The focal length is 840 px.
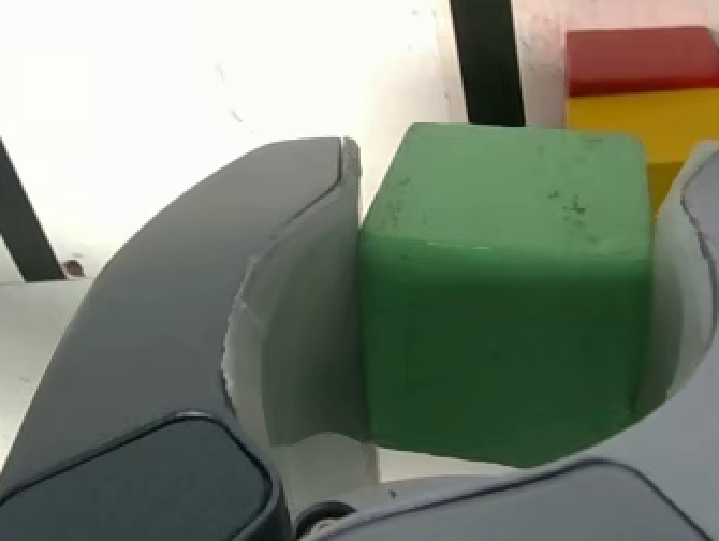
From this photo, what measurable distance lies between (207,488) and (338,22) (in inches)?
8.28

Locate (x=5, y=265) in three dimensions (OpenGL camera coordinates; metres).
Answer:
(-0.144, 0.002, -0.339)

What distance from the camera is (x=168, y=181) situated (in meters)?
0.302

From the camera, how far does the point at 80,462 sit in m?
0.073

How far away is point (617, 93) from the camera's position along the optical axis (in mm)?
216

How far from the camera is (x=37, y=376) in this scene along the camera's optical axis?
374 millimetres

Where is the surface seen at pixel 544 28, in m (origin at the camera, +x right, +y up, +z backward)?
(0.055, 0.072, -0.247)

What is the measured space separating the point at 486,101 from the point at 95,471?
214mm

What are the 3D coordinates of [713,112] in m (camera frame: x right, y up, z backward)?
(0.085, 0.038, -0.199)

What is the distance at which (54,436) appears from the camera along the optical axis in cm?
7.6

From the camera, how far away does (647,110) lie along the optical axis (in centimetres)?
20.5

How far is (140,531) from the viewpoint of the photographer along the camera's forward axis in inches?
2.65

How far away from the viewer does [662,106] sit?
8.13 inches

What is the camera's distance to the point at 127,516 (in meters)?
0.069

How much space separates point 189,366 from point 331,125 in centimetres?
20.6

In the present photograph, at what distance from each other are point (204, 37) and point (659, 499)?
0.781ft
